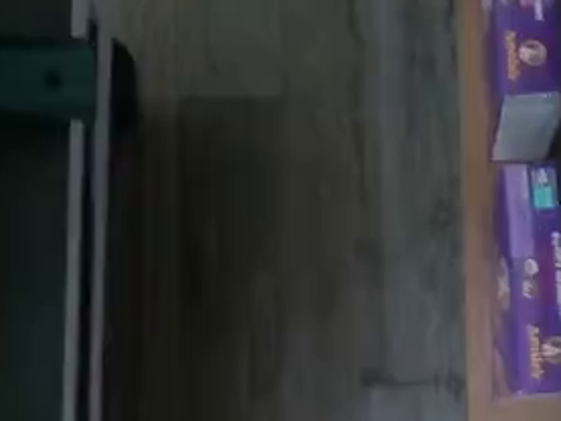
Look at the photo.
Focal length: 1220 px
> So is the spot at (371, 118) further from the camera than 1.9 m, would you say? Answer in JSON.
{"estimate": false}
> What's the range from the camera to the spot at (239, 411)? I need it in m. Answer in JSON.
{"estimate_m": 1.020}
> Checking: how far is the spot at (138, 35) from my camera right now? I need it in m. Answer in JSON.
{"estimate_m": 1.093}
> What's the distance between the spot at (278, 306) and the spot at (239, 411)? I need it in m. Answer in JSON.
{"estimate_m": 0.093}
> Report the depth value at the spot at (278, 306). I need it in m. Answer in JSON.
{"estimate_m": 1.035}
> What's the z-distance of the spot at (187, 199) from the camera? I need it in m. Answer in JSON.
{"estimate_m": 1.061}
> Distance from camera to the spot at (114, 365): does it exceed 1.5 m? Answer in JSON.
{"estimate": false}
> What depth would a depth sensor at the camera report for the spot at (379, 270)? I need it in m. Answer in JSON.
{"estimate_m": 1.033}
